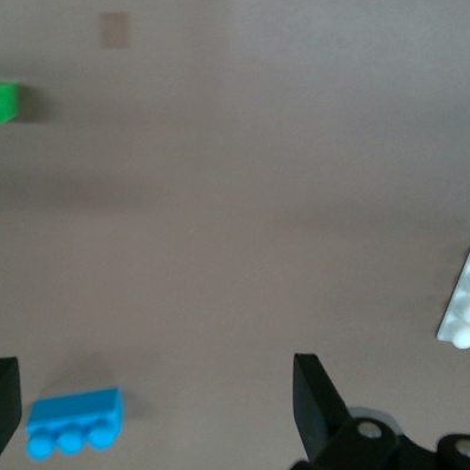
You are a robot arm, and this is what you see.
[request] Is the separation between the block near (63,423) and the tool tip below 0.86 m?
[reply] yes
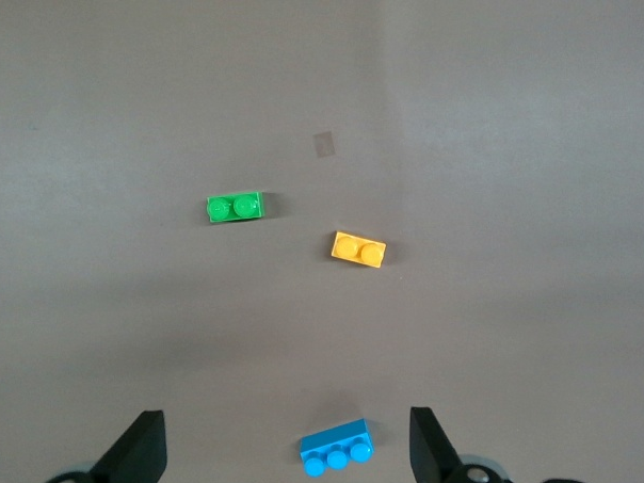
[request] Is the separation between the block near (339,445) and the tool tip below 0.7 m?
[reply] yes
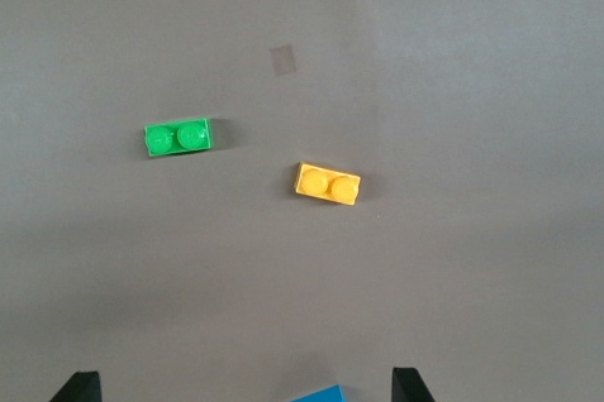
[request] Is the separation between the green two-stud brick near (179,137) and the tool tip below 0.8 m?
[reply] yes
